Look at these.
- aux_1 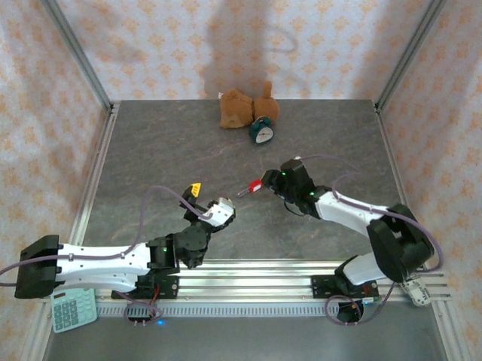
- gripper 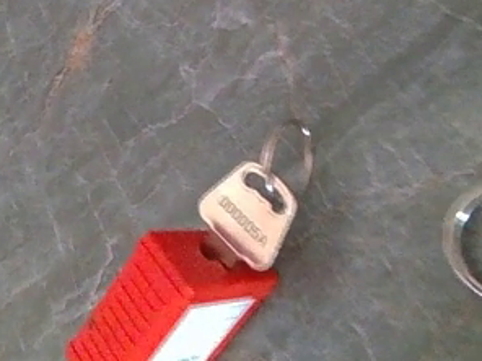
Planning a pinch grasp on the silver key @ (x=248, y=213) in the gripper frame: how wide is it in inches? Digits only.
0.9
